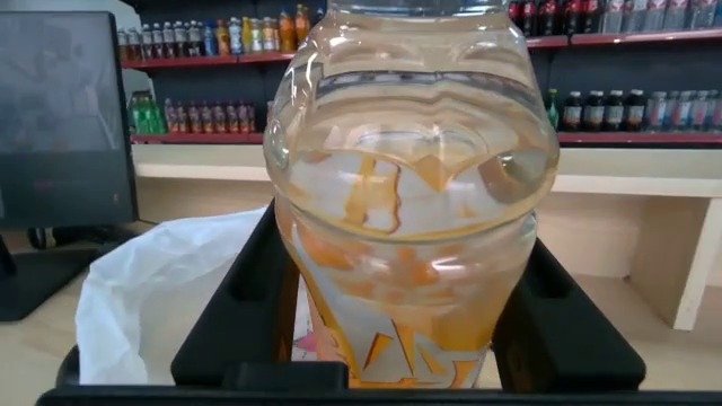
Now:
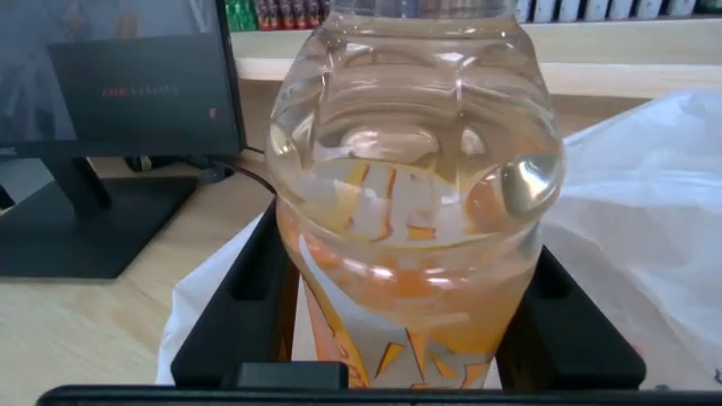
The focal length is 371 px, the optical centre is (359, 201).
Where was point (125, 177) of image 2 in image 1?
[30, 252]
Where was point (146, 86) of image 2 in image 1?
[67, 180]
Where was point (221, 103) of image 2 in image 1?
[121, 190]
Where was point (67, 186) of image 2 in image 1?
out of view
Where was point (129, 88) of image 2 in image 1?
[54, 182]
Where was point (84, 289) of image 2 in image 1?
out of view
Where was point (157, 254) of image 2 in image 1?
[58, 302]
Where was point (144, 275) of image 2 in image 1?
[47, 315]
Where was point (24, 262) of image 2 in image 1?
out of view
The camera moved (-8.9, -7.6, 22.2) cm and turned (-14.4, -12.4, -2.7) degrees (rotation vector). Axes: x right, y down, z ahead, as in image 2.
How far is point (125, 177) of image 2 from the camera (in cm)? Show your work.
In image 1: (30, 252)
Lens distortion: small
With the camera's turn undone = (30, 252) rotated by (14.4, 12.4, 2.7) degrees = (152, 146)
Parallax in y = 146 - 177 = -31 px
Pixels from centre = 146 - 201 = -55 px
Depth = (focal length * move down - pixels from centre * move ahead) / parallax = (371 * (-7.6) - (-55) * 22.2) / (-31) = (-2819.6 - (-1221)) / (-31) = -1598.6 / (-31) = 51.6 cm
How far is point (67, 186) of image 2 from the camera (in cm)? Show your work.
In image 1: out of view, so can't triangulate
Depth by eye: about 43.8 cm
